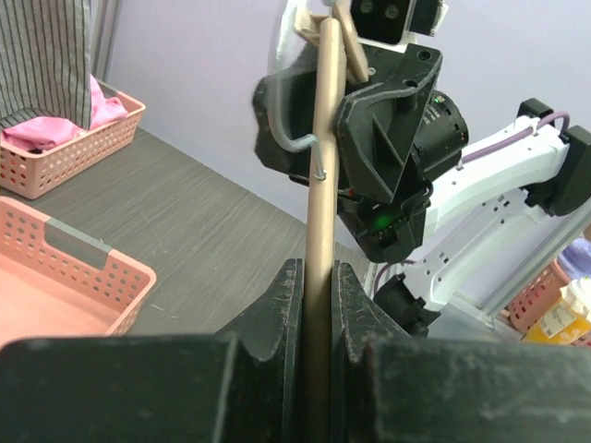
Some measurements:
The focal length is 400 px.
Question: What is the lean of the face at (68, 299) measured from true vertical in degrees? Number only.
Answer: 86

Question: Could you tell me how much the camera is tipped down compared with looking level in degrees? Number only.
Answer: 32

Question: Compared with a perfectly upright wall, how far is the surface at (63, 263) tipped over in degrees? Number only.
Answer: 7

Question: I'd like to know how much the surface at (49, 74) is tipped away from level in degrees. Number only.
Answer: 78

